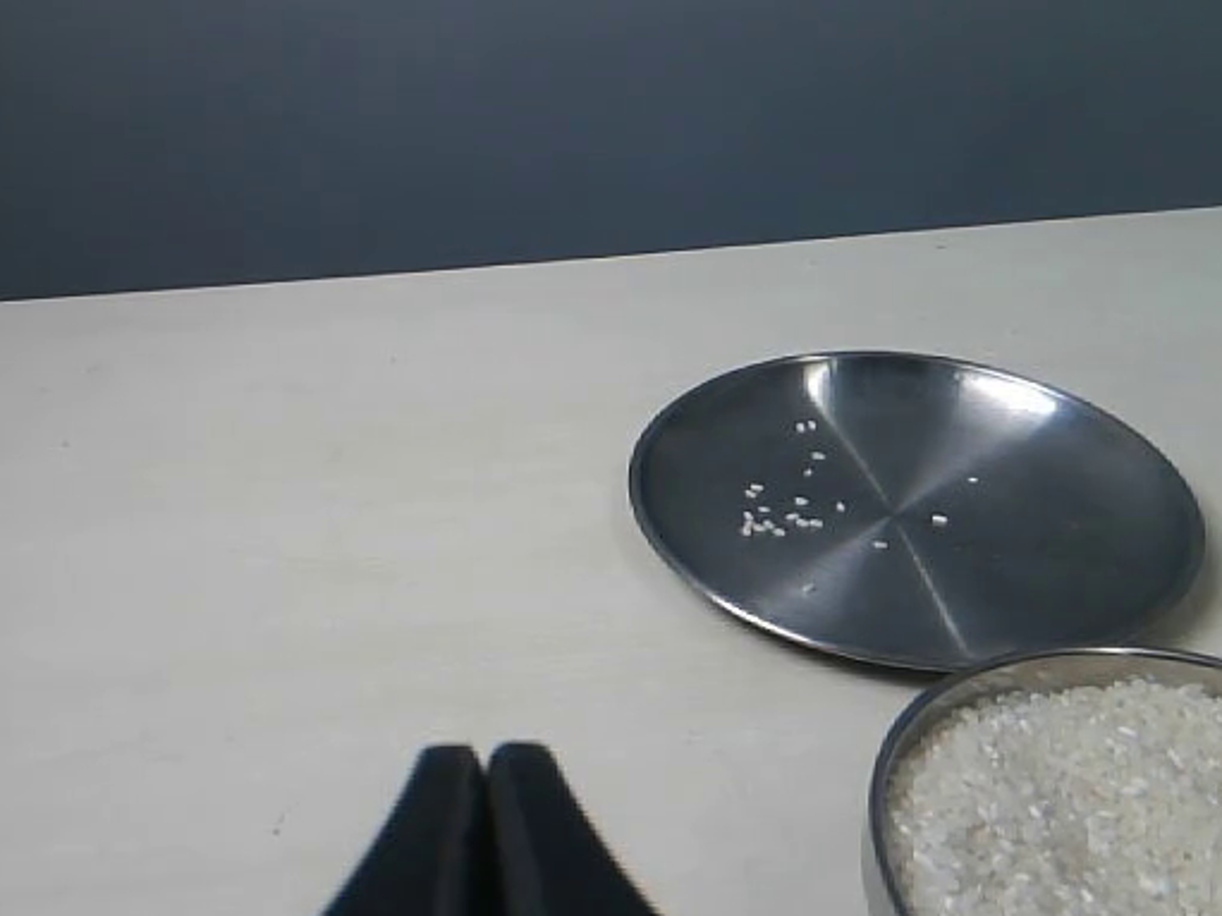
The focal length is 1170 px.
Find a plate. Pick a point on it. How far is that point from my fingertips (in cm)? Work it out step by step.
Where the fingertips would meet: at (486, 833), depth: about 12.0 cm
Plate: at (917, 503), depth: about 45.6 cm
Ahead = object depth - fingertip depth = 45.6 - 12.0 = 33.6 cm
Right of the fingertips: about 17.1 cm
Down from the fingertips: about -3.8 cm
Total distance = sqrt(ahead^2 + right^2 + down^2) = sqrt(33.6^2 + 17.1^2 + (-3.8)^2) = 37.9 cm
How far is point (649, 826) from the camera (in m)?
0.338
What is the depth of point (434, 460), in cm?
50.2
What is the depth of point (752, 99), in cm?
82.2
